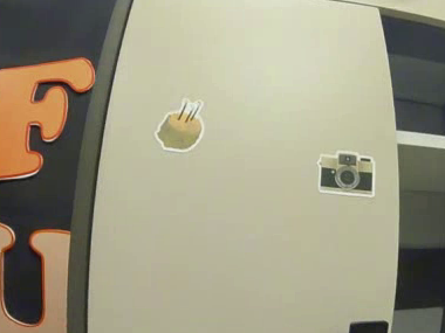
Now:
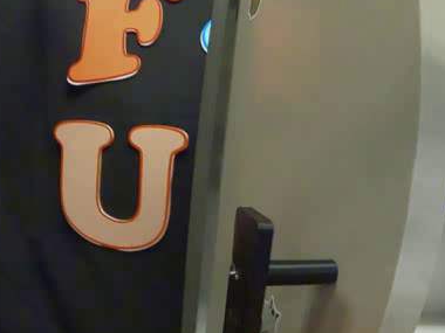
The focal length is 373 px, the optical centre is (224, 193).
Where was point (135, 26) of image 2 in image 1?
[39, 119]
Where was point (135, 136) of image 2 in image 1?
[36, 240]
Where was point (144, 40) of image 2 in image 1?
[47, 135]
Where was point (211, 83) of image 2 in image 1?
[80, 206]
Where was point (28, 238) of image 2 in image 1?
out of view
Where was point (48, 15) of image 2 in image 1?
out of view
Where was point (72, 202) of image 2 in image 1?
out of view
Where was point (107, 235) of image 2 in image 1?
out of view
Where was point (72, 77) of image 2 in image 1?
out of view
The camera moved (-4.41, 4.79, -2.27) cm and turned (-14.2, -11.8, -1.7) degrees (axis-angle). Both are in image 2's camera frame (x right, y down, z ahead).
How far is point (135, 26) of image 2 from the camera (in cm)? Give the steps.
Same point in image 1: (39, 119)
Lens distortion: too large to triangulate
Estimated depth ≈ 74.4 cm
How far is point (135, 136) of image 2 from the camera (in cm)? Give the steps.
Same point in image 1: (36, 240)
Lens distortion: too large to triangulate
Estimated depth ≈ 76.1 cm
